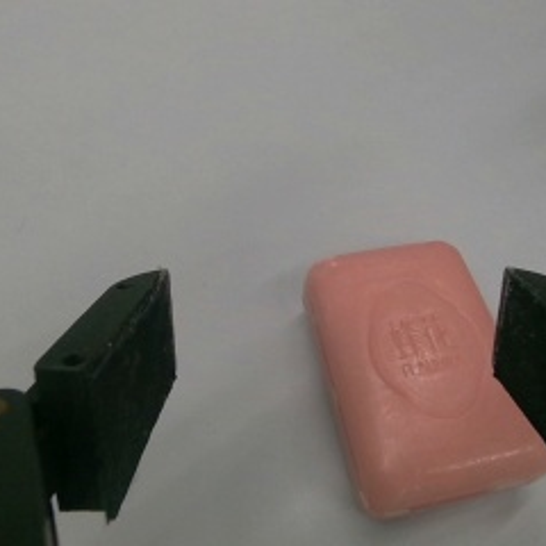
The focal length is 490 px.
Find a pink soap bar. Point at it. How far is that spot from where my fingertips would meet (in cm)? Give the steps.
Where the fingertips would meet: at (329, 301), depth ≈ 11.2 cm
Pink soap bar: at (442, 442), depth ≈ 12.4 cm
Ahead = object depth - fingertip depth = 12.4 - 11.2 = 1.2 cm
Right of the fingertips ≈ 3.0 cm
Down from the fingertips ≈ 3.6 cm
Straight-line distance = √(ahead² + right² + down²) = √(1.2² + 3.0² + 3.6²) = 4.8 cm
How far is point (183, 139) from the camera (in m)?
0.227
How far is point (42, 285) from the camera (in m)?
0.181
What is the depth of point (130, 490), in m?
0.141
